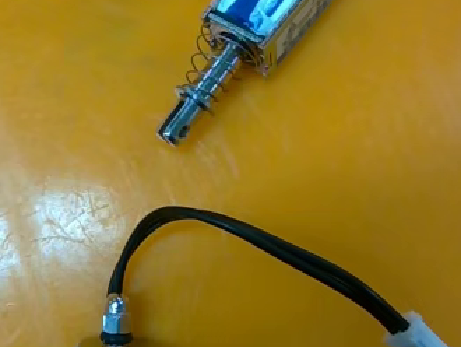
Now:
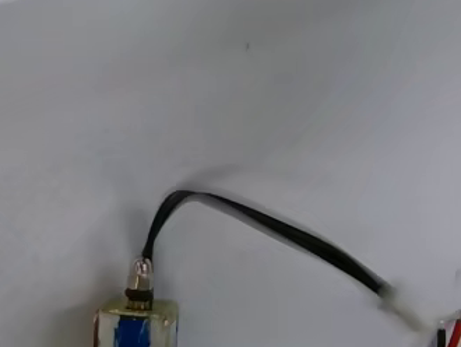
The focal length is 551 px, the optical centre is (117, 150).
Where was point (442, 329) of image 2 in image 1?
out of view
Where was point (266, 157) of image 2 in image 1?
out of view
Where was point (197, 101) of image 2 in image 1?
out of view
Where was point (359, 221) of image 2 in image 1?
out of view
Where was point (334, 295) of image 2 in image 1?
out of view
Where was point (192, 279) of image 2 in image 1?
out of view
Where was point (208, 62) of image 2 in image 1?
out of view
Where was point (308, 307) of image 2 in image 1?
out of view
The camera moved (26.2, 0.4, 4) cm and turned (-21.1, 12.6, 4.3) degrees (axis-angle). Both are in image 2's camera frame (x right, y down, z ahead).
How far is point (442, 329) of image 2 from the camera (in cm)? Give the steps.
In image 1: out of view, so can't triangulate
Depth ≈ 14.3 cm
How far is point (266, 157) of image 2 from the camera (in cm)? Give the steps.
In image 1: out of view, so can't triangulate
Depth ≈ 12.7 cm
